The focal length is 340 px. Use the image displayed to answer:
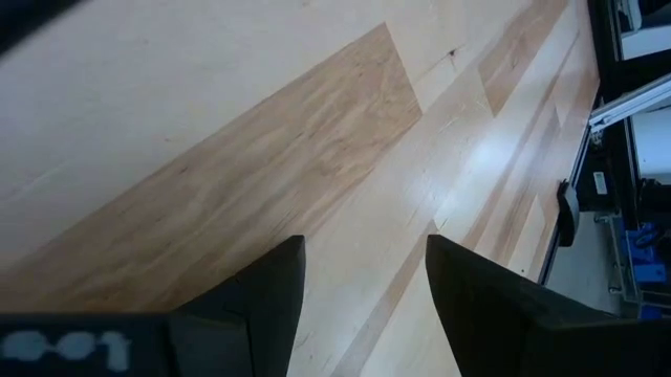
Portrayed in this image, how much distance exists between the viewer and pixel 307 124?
11.5cm

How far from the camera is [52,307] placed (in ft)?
0.231

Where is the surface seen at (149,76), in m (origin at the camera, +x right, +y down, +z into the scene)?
(-0.047, -0.029, 0.083)

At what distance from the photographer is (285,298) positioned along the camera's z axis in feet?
0.265

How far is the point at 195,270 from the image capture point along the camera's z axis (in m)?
0.090

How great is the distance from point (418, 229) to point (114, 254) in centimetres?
11.7

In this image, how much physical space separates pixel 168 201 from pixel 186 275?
0.065ft

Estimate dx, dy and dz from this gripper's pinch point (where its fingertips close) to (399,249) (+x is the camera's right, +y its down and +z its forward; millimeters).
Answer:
(16, 5, 36)

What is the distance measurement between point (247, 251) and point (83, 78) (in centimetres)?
5.8

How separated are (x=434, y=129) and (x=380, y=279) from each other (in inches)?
3.07

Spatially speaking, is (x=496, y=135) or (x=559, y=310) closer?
(x=559, y=310)

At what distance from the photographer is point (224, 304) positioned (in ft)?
0.209

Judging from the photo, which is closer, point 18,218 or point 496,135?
point 18,218

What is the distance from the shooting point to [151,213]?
0.083 m

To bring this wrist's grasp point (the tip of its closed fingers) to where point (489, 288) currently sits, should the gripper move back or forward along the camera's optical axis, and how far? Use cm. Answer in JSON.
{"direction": "back", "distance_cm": 3.9}

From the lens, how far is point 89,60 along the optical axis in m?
0.076

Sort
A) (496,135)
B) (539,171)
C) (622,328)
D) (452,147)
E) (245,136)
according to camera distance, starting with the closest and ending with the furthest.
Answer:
(622,328) < (245,136) < (452,147) < (496,135) < (539,171)

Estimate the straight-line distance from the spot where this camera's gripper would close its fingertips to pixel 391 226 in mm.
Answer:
35

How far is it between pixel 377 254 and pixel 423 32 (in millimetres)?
108

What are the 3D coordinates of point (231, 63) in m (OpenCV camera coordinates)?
(-0.031, -0.037, 0.098)

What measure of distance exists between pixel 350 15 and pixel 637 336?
12.8 cm

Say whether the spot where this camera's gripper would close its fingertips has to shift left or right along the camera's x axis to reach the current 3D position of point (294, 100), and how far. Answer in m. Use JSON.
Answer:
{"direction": "left", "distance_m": 0.025}

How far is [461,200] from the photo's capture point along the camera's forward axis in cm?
18.0

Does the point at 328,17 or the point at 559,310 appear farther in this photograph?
the point at 328,17

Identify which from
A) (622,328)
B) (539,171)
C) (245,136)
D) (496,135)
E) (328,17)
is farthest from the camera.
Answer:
(539,171)

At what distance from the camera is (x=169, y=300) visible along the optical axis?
0.085 meters

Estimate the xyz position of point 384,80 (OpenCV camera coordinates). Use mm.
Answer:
(19, -47, 141)
